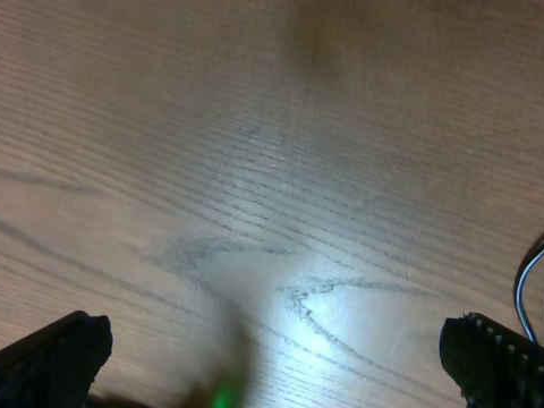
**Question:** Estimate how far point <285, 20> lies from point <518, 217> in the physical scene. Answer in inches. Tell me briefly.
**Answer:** distance from point <518, 217> to point <285, 20> is roughly 7.3 inches

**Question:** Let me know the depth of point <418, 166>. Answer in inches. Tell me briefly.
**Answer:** The image puts point <418, 166> at a depth of 8.9 inches.

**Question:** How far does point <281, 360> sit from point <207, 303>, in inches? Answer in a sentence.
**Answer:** In the real scene, point <207, 303> and point <281, 360> are separated by 2.9 inches, point to point.

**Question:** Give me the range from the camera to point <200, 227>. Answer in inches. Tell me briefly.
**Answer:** Measured from the camera, point <200, 227> is 10.4 inches away.

